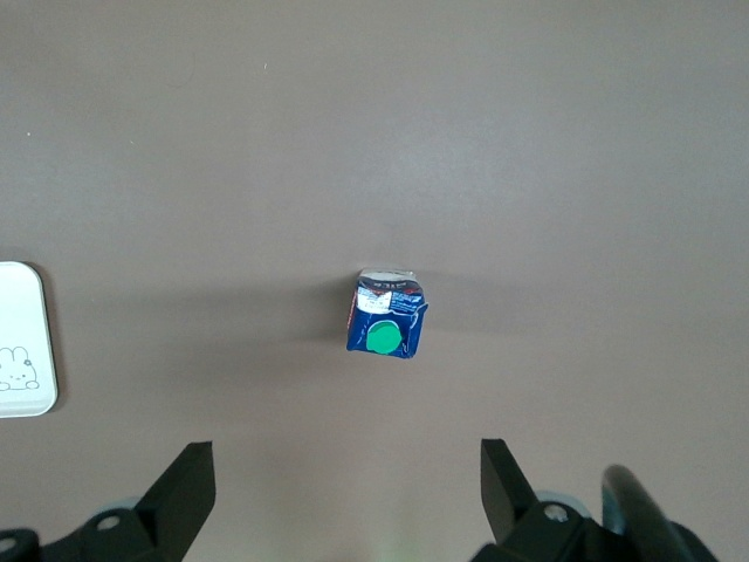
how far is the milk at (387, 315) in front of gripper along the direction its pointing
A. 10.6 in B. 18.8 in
A
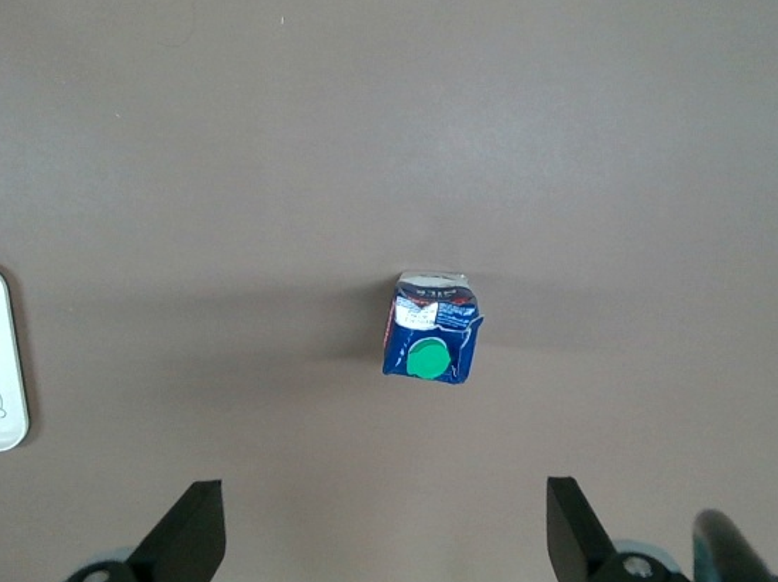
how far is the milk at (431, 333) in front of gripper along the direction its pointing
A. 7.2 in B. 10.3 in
B
